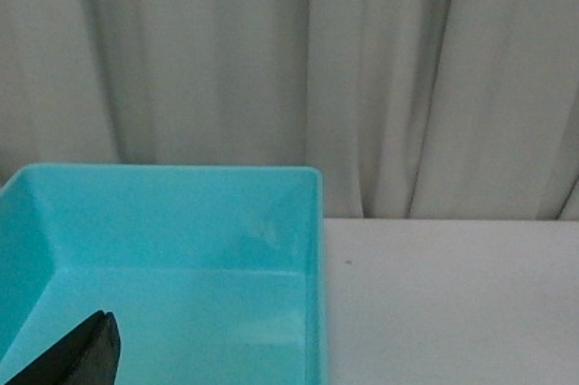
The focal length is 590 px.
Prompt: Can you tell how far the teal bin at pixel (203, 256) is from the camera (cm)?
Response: 50

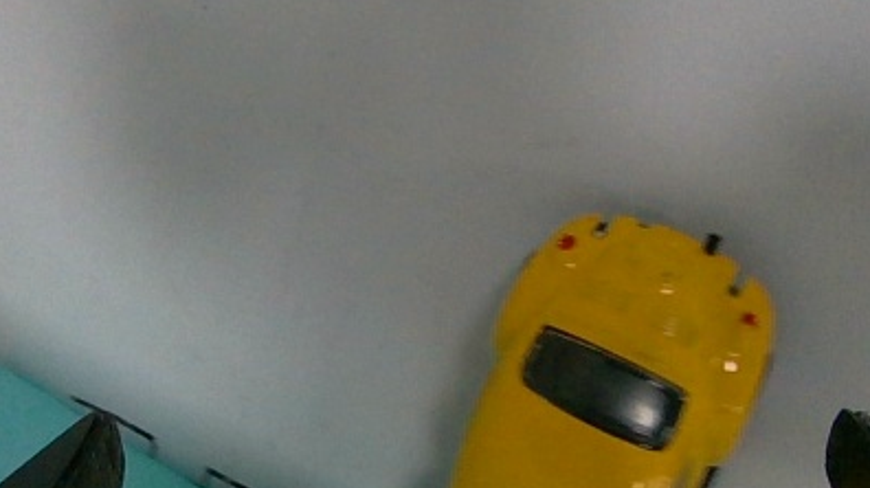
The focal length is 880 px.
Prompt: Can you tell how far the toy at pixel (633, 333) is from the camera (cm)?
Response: 14

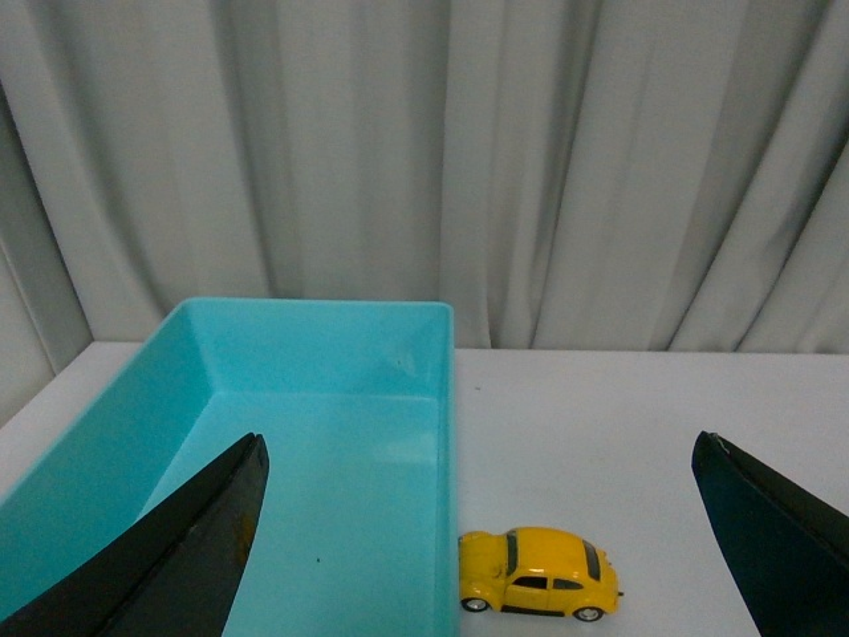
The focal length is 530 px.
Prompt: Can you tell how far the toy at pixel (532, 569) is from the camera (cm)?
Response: 31

